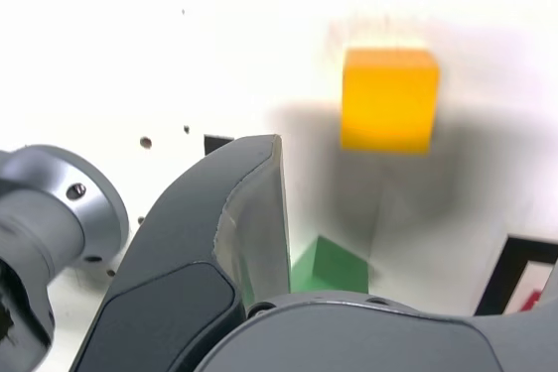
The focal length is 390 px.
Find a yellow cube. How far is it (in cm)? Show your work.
Pixel: (390, 84)
Endpoints: (343, 97), (435, 102)
Size in the image = √((435 − 343)² + (102 − 97)²) = 92 px
True size ≈ 3.9 cm
Distance from the camera = focal length × true size / size in the image = 390 × 3.9 / 92 = 16.5 cm
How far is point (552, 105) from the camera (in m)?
0.194
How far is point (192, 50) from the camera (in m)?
0.217
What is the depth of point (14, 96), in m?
0.256
